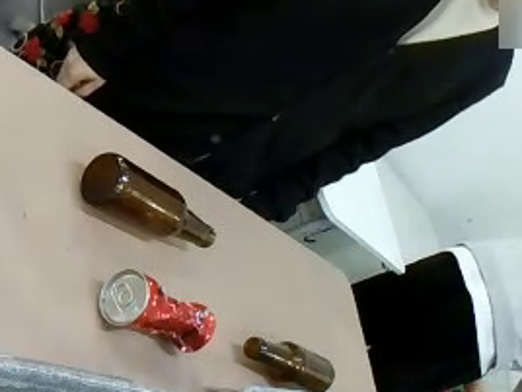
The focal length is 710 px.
Operator: What's the distance to the brown bottle located at [117, 186] from the camera position?
Robot: About 64 cm.
Operator: open gripper how much for the brown bottle located at [117, 186]?
Robot: About 5 cm.
